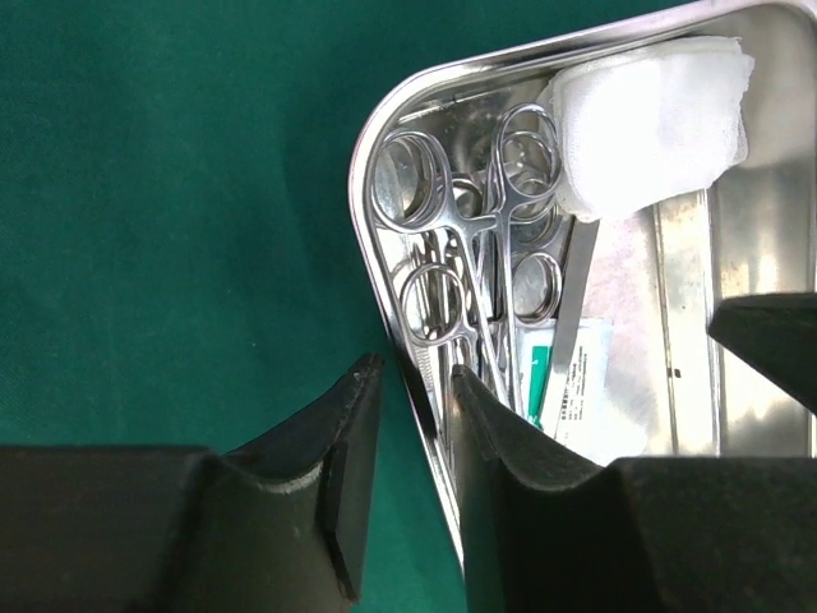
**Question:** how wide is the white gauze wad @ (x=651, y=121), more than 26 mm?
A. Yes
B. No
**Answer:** A

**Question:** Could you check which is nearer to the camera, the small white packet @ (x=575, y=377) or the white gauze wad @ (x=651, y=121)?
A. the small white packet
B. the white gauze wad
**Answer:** B

